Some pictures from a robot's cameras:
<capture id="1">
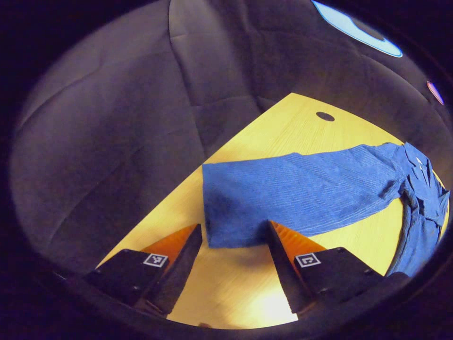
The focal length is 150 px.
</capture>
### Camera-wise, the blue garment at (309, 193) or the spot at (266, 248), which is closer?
That's the spot at (266, 248).

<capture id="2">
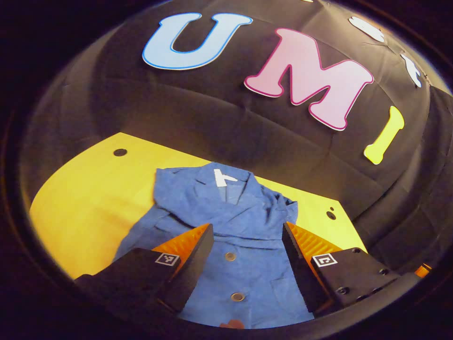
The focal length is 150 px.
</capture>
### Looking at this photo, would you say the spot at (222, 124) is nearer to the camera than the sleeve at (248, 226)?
No.

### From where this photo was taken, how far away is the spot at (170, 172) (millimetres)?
Estimated at 426 millimetres.

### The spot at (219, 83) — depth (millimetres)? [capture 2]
Depth: 367 millimetres.

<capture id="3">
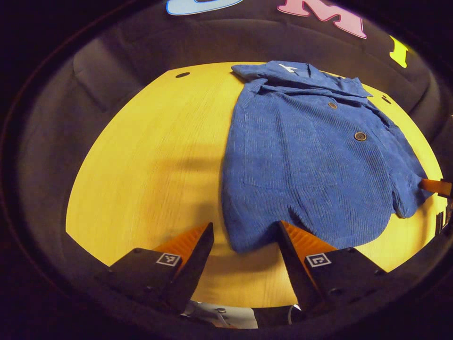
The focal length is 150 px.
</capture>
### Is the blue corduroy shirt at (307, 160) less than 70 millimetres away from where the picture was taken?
No.

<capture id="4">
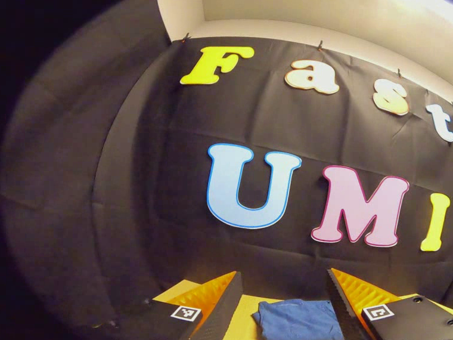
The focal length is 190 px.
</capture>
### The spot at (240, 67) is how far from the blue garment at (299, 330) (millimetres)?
Just about 994 millimetres.

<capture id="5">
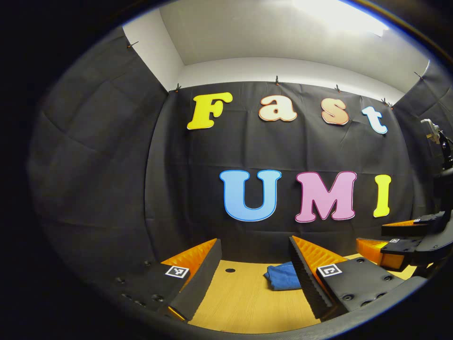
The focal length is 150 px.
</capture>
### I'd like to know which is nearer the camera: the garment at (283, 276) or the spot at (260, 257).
The nearer one is the garment at (283, 276).

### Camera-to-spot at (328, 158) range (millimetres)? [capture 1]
The spot at (328, 158) sits about 229 millimetres away.

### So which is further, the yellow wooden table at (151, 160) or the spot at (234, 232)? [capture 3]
The yellow wooden table at (151, 160) is deeper.

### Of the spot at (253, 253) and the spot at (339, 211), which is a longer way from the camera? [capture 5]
The more distant is the spot at (253, 253).

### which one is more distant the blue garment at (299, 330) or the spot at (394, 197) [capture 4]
The spot at (394, 197), by depth.

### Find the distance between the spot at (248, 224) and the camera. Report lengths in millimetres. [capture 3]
I'd say 137 millimetres.

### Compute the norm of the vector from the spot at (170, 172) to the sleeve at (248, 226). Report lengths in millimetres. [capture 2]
Around 276 millimetres.

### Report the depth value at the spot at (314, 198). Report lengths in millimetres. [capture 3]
141 millimetres, roughly.

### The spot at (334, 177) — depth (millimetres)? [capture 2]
Roughly 508 millimetres.

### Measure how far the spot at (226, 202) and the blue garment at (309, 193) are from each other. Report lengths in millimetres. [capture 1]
Somewhere around 116 millimetres.

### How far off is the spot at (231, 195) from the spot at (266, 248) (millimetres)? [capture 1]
That's roughly 88 millimetres.

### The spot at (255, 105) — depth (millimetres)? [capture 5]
Its depth is about 767 millimetres.

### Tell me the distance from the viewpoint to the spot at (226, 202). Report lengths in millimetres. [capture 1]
The camera is 188 millimetres from the spot at (226, 202).

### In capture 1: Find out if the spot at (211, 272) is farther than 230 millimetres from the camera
No.

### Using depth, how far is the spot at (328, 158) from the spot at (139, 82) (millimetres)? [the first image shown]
Roughly 437 millimetres in a straight line.

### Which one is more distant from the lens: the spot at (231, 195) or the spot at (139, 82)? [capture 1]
That would be the spot at (139, 82).

